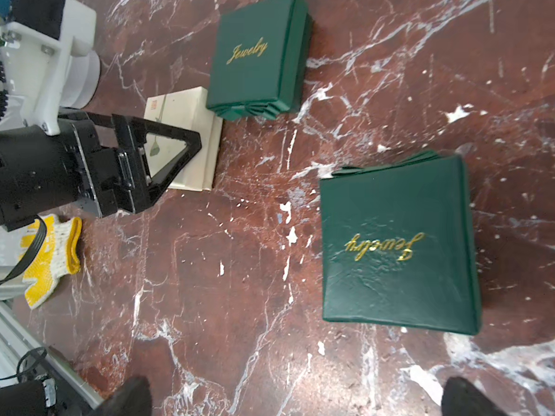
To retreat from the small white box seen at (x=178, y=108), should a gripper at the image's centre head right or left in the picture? right
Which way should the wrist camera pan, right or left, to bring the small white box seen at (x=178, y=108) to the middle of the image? left
